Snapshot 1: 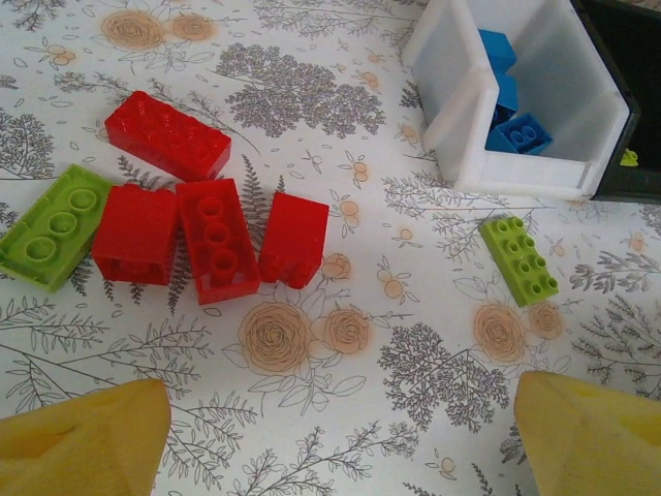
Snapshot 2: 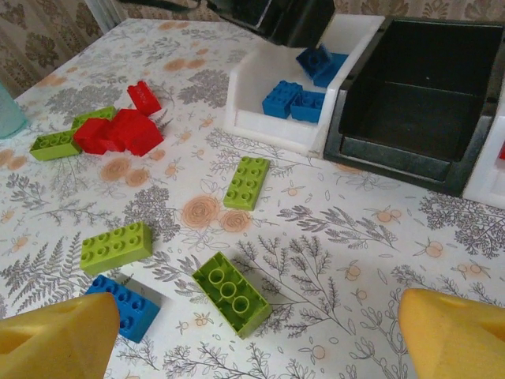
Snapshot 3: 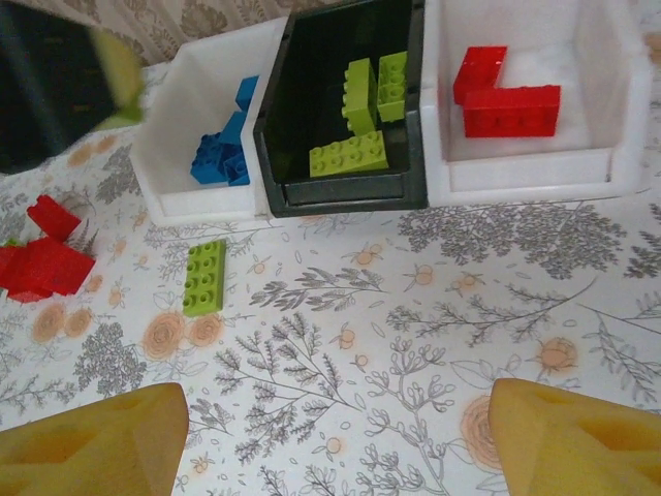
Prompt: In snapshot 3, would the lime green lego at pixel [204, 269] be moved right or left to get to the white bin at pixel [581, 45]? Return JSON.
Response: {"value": "right"}

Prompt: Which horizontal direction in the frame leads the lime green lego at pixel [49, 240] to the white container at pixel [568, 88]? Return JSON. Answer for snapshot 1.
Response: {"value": "right"}

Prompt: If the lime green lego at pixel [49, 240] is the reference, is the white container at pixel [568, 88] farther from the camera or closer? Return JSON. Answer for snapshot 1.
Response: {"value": "farther"}

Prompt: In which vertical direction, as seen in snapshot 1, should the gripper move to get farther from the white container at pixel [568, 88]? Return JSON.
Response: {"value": "down"}

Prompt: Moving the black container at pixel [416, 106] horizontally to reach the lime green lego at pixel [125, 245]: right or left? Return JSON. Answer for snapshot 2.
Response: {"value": "left"}

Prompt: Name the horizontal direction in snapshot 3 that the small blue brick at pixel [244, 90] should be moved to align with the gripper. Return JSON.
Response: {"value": "right"}

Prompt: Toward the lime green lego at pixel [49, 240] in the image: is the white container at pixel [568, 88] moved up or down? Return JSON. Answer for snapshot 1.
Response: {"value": "down"}

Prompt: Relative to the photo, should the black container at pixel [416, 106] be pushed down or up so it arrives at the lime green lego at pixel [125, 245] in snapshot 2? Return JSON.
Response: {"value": "down"}

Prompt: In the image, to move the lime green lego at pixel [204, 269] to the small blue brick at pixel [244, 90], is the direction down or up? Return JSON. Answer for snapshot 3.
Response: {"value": "up"}

